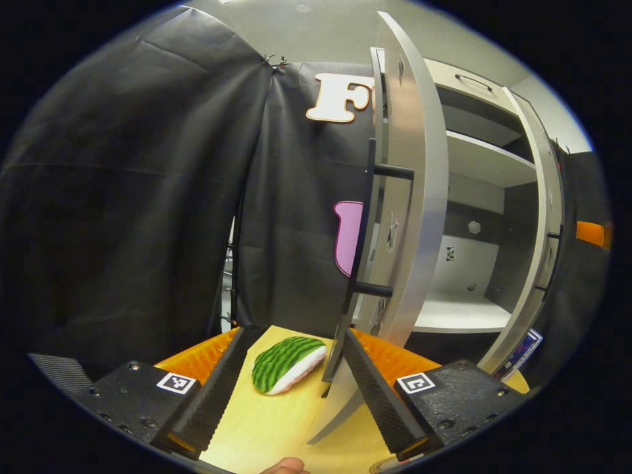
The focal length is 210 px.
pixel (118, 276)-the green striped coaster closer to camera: pixel (118, 276)
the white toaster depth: can't see any white toaster
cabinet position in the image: (469, 316)
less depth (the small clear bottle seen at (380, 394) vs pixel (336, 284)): no small clear bottle in view
